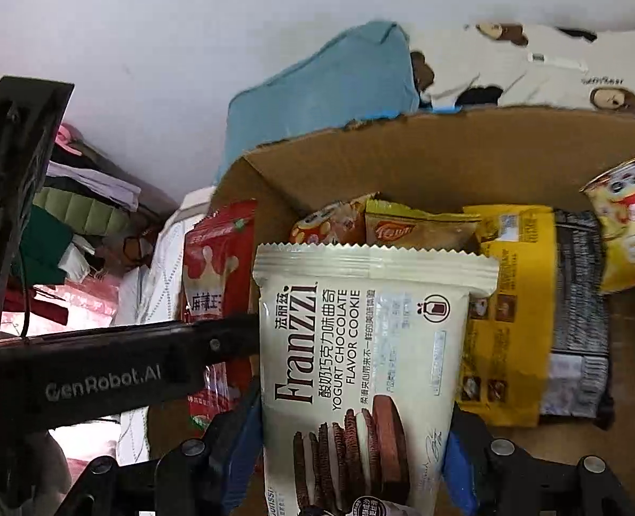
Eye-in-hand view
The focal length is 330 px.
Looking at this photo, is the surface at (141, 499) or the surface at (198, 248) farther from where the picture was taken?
The surface at (198, 248)
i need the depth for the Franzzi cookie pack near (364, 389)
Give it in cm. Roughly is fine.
9 centimeters
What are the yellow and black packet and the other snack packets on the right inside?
A cardboard box
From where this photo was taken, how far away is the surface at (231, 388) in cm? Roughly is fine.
14 centimeters
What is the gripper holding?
A white Franzzi yogurt chocolate cookie pack
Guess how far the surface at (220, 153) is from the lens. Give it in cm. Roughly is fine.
149 centimeters
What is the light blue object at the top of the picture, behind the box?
It looks like a light blue pillow or folded cloth.
